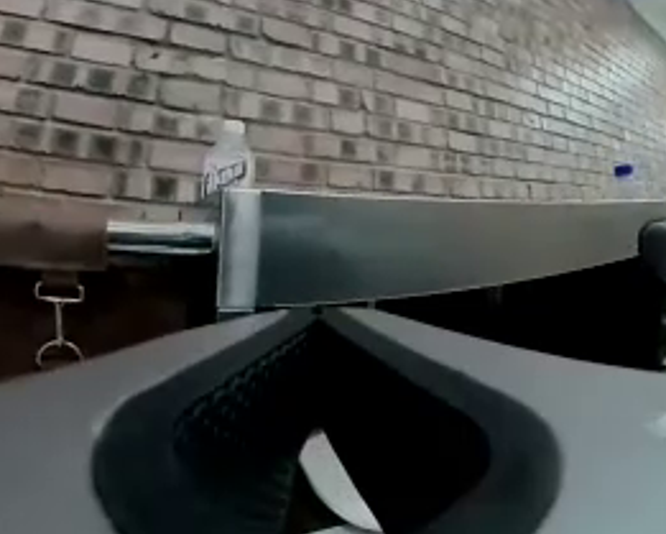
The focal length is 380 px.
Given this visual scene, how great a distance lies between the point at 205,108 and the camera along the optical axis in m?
0.653

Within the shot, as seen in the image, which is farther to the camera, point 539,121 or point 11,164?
point 539,121

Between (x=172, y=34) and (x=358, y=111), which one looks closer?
(x=172, y=34)

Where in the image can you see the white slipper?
(333, 486)

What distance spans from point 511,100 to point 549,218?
925 millimetres

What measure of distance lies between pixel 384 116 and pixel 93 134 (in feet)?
2.058

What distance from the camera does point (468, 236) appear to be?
1.083 ft

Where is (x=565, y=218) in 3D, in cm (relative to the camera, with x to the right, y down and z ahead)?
(25.6, -3.9, 39.7)

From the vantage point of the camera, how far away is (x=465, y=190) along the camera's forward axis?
3.298 feet

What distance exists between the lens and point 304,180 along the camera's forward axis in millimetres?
773

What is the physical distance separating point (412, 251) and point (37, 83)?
66.0cm

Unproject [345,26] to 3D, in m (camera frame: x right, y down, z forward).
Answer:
(0.035, -0.554, 0.780)

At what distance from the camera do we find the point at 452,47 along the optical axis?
0.957 m

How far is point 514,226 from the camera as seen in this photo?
0.357m

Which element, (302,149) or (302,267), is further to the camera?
(302,149)

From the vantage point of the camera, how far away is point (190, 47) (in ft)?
2.030

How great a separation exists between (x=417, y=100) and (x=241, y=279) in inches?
32.32

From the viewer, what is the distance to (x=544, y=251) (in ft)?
1.250
